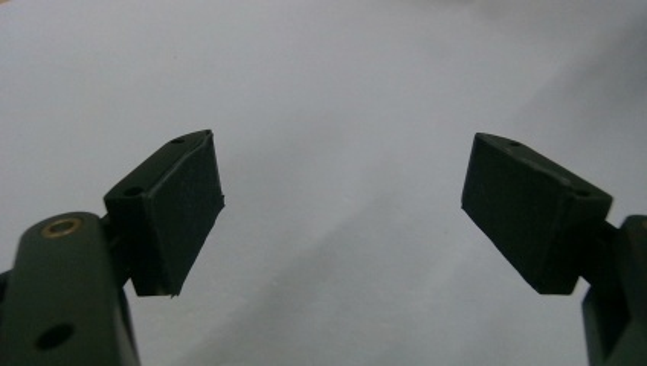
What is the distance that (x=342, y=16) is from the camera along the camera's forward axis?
0.807 ft

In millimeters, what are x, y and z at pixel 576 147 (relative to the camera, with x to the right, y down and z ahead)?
(139, -19, 179)

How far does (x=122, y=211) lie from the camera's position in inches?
2.67

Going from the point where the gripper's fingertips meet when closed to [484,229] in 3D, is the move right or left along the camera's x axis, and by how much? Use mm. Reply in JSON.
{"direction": "right", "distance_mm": 38}

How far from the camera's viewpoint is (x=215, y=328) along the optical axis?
5.15 inches

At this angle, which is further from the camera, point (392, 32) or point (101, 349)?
point (392, 32)

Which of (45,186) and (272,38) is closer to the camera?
(45,186)

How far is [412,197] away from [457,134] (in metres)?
0.050

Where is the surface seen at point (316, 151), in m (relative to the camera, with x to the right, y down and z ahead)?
(-0.003, -0.017, 0.180)

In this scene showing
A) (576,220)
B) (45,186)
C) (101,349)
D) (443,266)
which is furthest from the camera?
(45,186)

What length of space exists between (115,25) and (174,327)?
23.1 centimetres

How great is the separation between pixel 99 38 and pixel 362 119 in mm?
201

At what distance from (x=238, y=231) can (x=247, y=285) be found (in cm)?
2.7

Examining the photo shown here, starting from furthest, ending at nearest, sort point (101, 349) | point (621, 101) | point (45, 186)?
point (621, 101) > point (45, 186) > point (101, 349)

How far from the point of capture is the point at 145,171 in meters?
0.077

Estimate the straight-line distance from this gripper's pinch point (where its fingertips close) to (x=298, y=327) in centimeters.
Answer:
5.8

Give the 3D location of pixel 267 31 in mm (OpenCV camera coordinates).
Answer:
(-39, -110, 239)

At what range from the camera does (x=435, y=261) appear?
14.6 centimetres

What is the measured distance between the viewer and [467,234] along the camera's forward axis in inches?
6.04

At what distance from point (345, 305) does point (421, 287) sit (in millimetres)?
34

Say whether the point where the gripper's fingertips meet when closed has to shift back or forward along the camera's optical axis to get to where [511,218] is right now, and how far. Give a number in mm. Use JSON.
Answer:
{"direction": "back", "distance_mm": 26}

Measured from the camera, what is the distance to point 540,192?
0.252 feet

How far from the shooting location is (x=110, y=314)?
4.8cm

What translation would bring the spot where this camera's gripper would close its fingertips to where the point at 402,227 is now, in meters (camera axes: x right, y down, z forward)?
(0.027, 0.015, 0.043)

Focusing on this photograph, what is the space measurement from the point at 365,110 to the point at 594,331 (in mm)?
152

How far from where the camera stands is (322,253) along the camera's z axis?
14.8 centimetres
